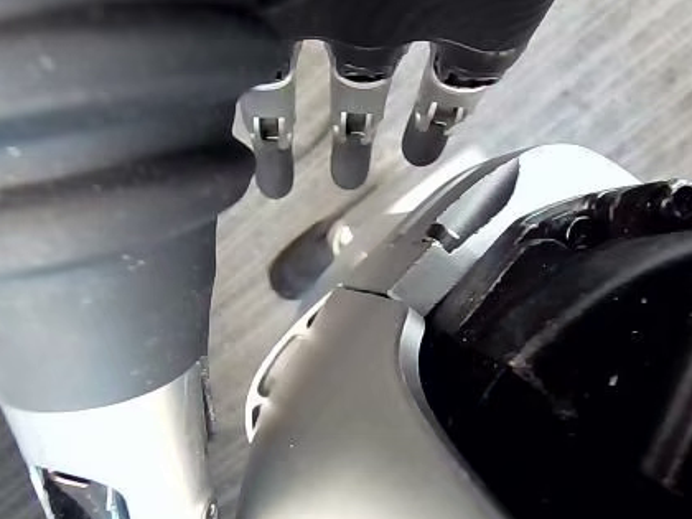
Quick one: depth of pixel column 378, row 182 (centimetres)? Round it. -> approximately 60 cm
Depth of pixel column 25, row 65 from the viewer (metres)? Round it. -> approximately 0.04 m
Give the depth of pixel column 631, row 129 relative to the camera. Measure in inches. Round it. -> approximately 24 in
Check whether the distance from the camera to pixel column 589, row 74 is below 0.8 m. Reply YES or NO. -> YES
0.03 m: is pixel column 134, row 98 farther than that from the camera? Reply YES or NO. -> YES
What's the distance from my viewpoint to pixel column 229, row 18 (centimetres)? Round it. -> approximately 5 cm
